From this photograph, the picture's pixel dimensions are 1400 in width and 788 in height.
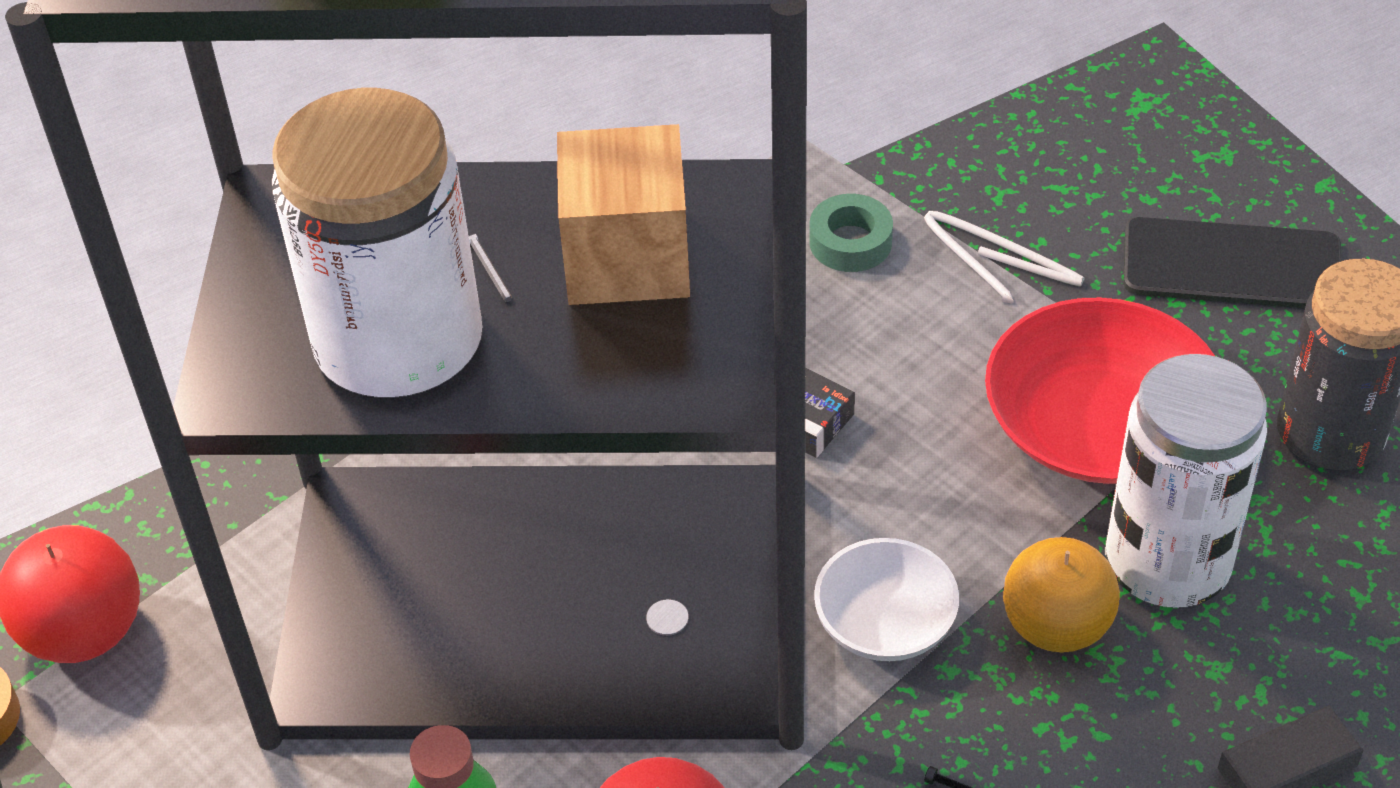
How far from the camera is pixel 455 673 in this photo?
4.152 ft

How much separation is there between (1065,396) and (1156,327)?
7.3cm

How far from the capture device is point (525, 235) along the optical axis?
3.715 feet

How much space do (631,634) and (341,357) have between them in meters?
0.313

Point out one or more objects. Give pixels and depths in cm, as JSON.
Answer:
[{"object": "jar", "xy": [1345, 367], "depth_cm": 128.6}]

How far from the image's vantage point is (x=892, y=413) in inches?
55.19

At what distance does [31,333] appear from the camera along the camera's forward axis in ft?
8.591

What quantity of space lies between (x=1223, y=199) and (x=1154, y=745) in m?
0.448

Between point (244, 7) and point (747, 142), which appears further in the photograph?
point (747, 142)

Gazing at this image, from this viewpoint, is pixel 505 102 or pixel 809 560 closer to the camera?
pixel 809 560

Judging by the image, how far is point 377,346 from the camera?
3.372ft

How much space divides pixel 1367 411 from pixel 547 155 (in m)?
1.624

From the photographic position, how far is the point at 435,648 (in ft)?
4.190

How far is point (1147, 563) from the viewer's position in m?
1.269

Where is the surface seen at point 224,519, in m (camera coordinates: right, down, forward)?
(-0.295, 0.078, 1.365)

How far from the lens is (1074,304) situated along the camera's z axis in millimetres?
1410

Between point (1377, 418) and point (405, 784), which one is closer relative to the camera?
point (405, 784)

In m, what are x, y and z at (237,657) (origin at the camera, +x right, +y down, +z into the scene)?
(-0.249, 0.142, 1.182)
